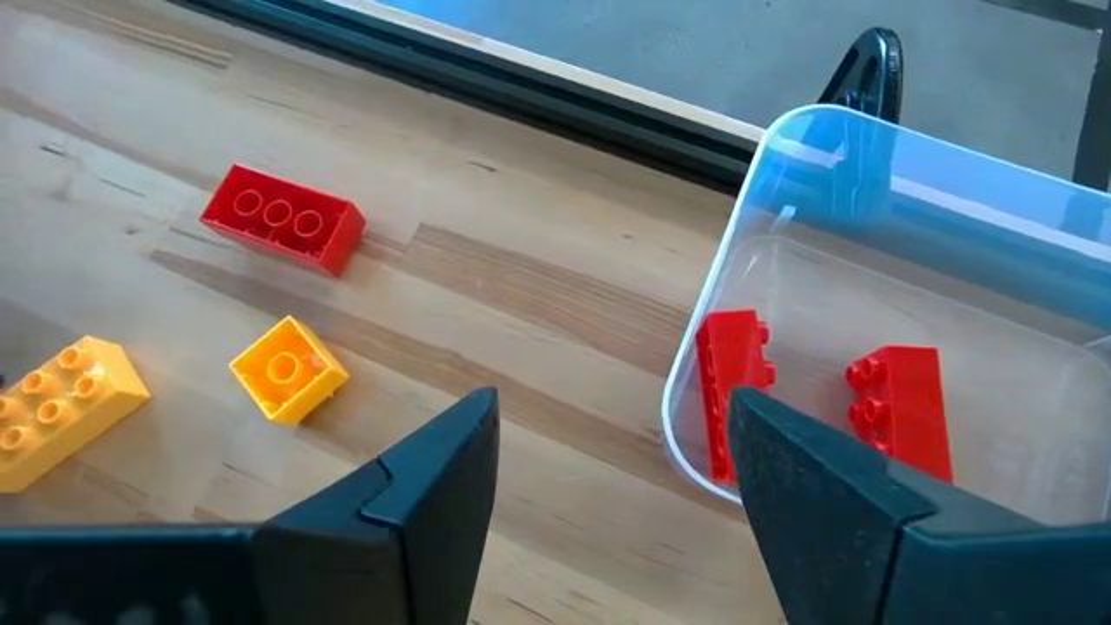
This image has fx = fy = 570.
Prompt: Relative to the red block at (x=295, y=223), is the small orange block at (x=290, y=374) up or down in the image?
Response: Down.

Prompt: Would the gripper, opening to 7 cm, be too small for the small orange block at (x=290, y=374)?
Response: No.

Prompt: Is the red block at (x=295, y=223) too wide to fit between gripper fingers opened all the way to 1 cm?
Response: Yes.

